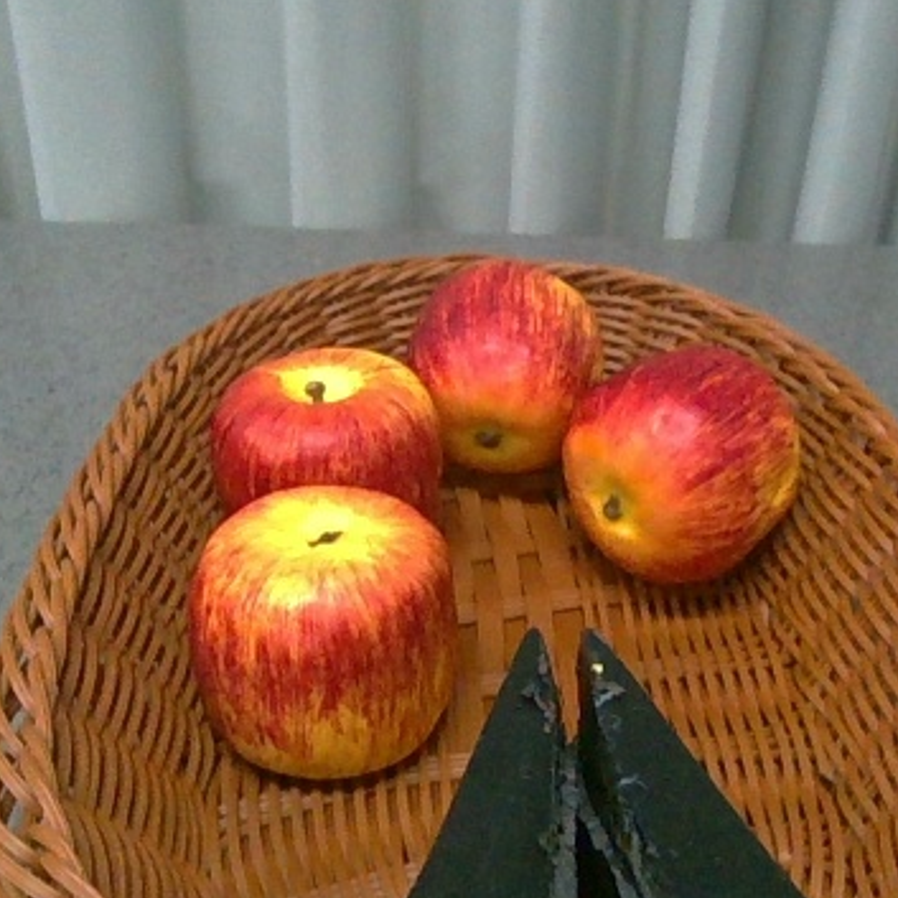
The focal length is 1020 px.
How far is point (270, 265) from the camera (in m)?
0.594
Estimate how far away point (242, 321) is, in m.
0.377
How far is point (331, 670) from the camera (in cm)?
22.9
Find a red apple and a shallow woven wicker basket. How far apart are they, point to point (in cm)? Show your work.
Red apple: at (504, 352), depth ≈ 33.9 cm
Shallow woven wicker basket: at (884, 690), depth ≈ 26.2 cm
Gap across the image ≈ 13.3 cm
Depth gap = 33.9 - 26.2 = 7.7 cm
Distance = √(gap across the image² + depth gap²) = √(13.3² + 7.7²) = 15.4 cm
